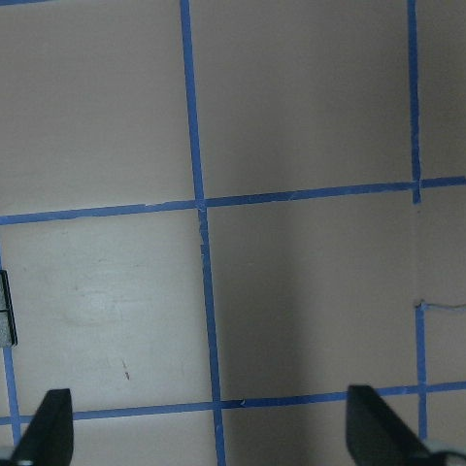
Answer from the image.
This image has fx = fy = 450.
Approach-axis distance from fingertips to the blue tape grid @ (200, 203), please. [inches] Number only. 14.1
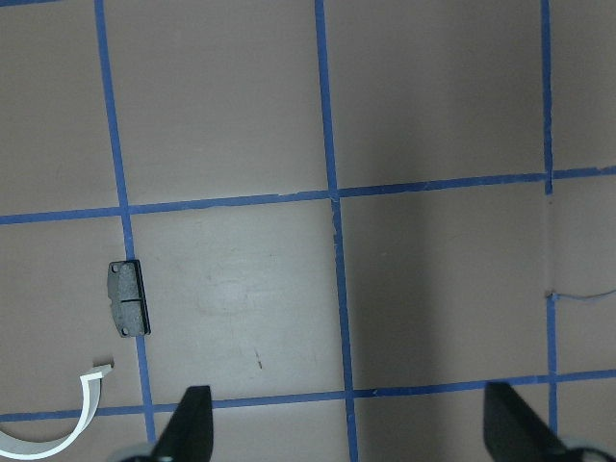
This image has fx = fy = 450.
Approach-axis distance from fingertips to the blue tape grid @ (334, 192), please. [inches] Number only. 14.0
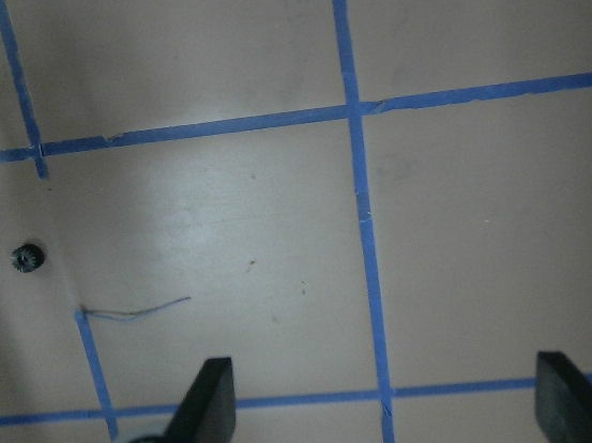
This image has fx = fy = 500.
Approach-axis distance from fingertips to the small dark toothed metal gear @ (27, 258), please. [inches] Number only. 9.4
